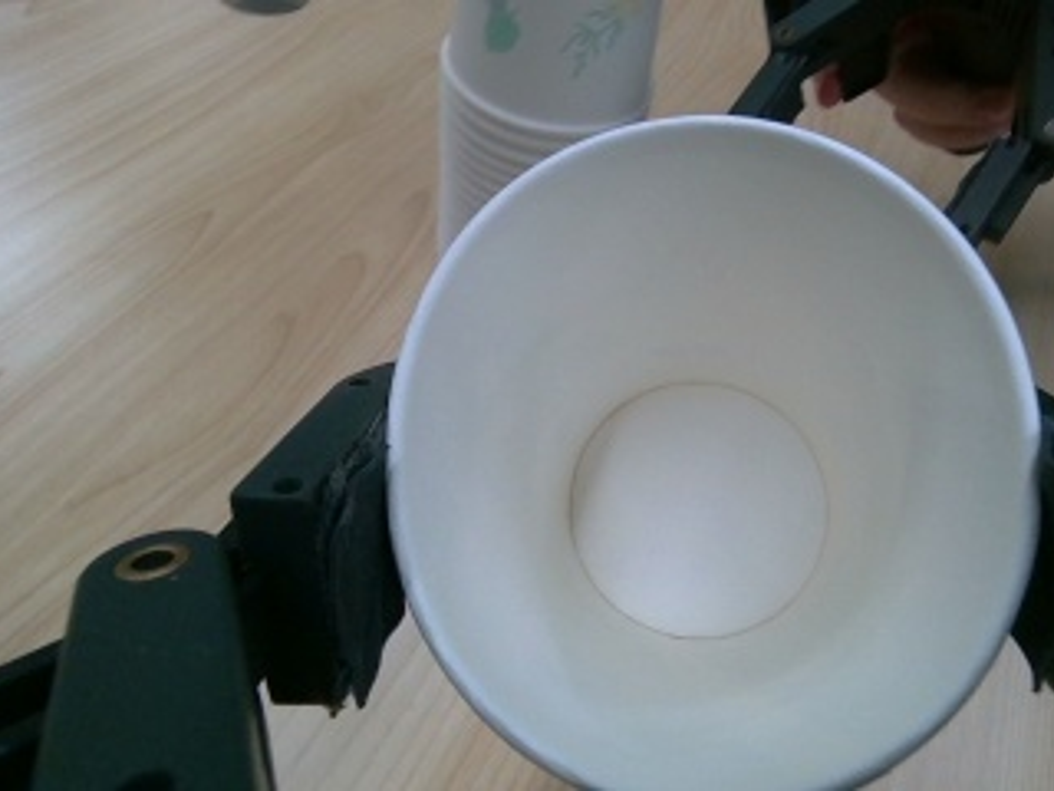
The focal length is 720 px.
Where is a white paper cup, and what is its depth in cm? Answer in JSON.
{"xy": [716, 416], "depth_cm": 12.9}
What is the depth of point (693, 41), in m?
0.454
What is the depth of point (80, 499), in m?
0.227
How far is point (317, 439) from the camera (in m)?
0.079
